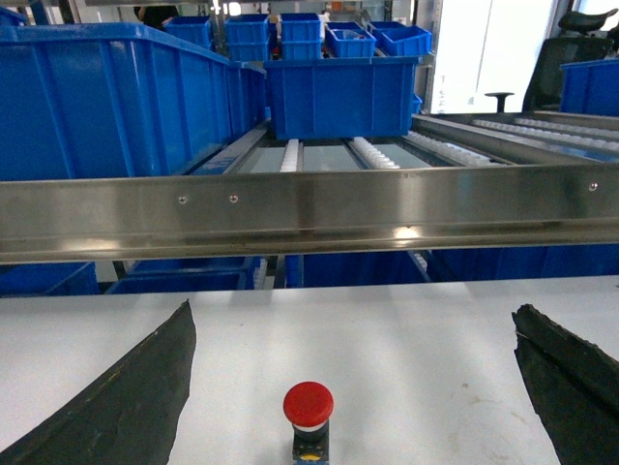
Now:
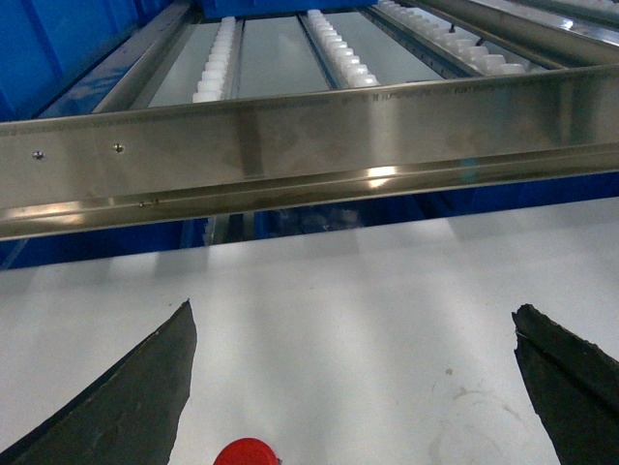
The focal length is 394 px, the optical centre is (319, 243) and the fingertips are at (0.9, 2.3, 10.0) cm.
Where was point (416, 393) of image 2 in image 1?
[437, 398]
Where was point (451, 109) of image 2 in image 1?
[469, 186]
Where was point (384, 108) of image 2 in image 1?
[412, 183]
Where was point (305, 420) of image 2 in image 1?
[346, 410]
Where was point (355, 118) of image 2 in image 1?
[391, 189]
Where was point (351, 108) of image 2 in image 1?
[386, 182]
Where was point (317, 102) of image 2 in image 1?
[360, 177]
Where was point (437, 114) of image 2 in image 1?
[457, 189]
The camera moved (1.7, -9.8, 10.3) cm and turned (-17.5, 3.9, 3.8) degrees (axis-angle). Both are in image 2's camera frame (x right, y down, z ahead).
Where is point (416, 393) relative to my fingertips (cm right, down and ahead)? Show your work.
Same point in image 1: (437, 398)
Lens distortion: small
With the camera's turn undone = (437, 398) rotated by (17.5, -3.9, -3.8) degrees = (407, 262)
Parallax in y = 262 - 393 = -131 px
Pixels from centre = 262 - 243 = 19 px
Depth = (focal length * move down - pixels from centre * move ahead) / parallax = (394 * (-9.8) - 19 * 10.3) / (-131) = (-3861.2 - 195.7) / (-131) = -4056.9 / (-131) = 31.0 cm
Right of the camera = (x - centre x) * depth / focal length = (416 - 319) * 31.0 / 394 = 7.6 cm
Down from the camera = (y - centre y) * depth / focal length = (393 - 243) * 31.0 / 394 = 11.8 cm
Offset = (right, down, depth) - fingertips = (7.6, 11.8, 31.0) - (0.9, 2.3, 10.0) = (6.7, 9.5, 21.0) cm
If I closed now, would that point be between the fingertips? no
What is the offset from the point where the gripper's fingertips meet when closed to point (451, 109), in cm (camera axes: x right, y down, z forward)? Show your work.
Same point in image 1: (469, 186)
Lens distortion: small
With the camera's turn undone = (469, 186) rotated by (17.5, -3.9, -3.8) degrees = (444, 46)
Parallax in y = 46 - 109 = -63 px
Pixels from centre = 46 - 243 = -197 px
Depth = (focal length * move down - pixels from centre * move ahead) / parallax = (394 * (-9.8) - (-197) * 10.3) / (-63) = (-3861.2 - (-2029.1)) / (-63) = -1832.1 / (-63) = 29.1 cm
Right of the camera = (x - centre x) * depth / focal length = (451 - 319) * 29.1 / 394 = 9.7 cm
Down from the camera = (y - centre y) * depth / focal length = (109 - 243) * 29.1 / 394 = -9.9 cm
Offset = (right, down, depth) - fingertips = (9.7, -9.9, 29.1) - (0.9, 2.3, 10.0) = (8.8, -12.2, 19.1) cm
If I closed now, would that point be between the fingertips? no
